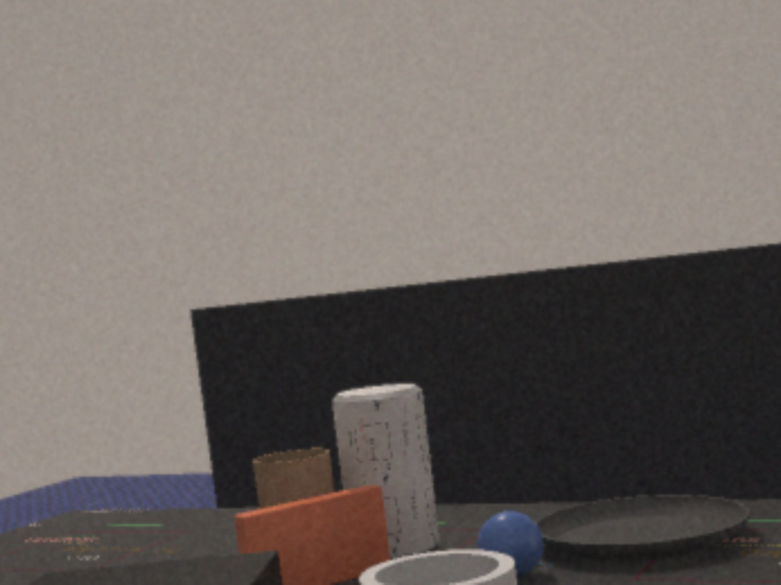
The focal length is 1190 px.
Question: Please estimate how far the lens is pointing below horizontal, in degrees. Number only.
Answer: 1

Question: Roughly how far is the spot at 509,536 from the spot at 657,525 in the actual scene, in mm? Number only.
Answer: 154

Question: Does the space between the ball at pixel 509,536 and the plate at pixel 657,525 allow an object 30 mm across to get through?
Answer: No

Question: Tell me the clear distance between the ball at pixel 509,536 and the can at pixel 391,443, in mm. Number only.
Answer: 77

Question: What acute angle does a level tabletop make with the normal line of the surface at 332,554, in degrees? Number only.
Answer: 0

